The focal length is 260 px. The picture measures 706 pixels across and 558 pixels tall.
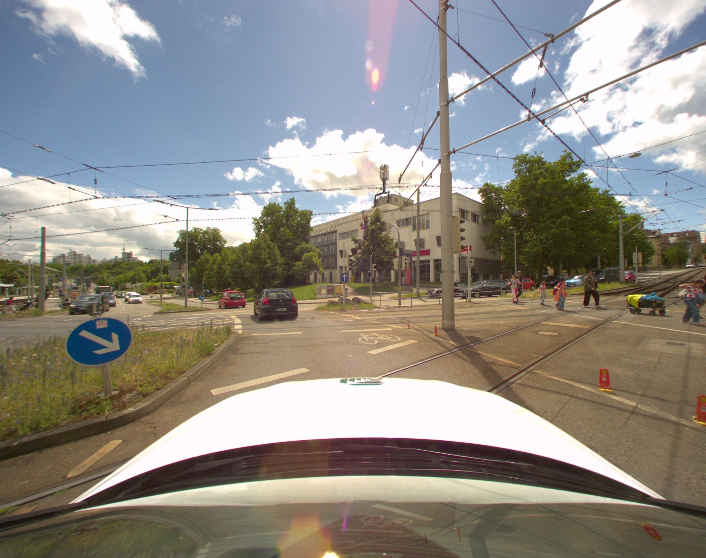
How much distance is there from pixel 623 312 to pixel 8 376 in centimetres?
1669

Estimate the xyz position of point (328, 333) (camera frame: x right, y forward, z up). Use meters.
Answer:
(-0.91, 8.26, -1.74)

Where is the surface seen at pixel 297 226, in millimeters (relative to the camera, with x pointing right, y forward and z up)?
(-12632, 55000, 10493)

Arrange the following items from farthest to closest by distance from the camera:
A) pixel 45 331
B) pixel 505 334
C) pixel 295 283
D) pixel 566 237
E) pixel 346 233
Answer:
pixel 295 283, pixel 346 233, pixel 566 237, pixel 45 331, pixel 505 334

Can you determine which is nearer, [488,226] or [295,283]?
[488,226]

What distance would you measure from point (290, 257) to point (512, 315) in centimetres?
4491

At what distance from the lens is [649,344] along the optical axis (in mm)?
5786

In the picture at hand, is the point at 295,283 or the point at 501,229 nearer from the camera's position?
the point at 501,229

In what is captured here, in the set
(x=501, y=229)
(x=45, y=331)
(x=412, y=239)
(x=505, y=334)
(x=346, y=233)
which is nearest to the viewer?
(x=505, y=334)

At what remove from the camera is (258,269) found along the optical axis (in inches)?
1388

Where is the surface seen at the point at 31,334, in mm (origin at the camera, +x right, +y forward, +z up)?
(-14242, 11519, -2438)

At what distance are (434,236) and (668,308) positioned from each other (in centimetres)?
2817

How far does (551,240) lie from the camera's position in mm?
30616

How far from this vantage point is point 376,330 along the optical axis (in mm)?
8400

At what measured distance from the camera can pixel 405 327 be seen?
29.0ft

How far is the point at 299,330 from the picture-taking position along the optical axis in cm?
918

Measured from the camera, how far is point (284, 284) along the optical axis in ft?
178

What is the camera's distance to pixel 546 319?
938 cm

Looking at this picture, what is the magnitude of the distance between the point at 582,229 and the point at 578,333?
3350 centimetres

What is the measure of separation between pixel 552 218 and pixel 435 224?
46.5ft

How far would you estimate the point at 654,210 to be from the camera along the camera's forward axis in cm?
2445

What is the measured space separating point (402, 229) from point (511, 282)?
93.6 feet

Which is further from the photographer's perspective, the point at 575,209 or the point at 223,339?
the point at 575,209
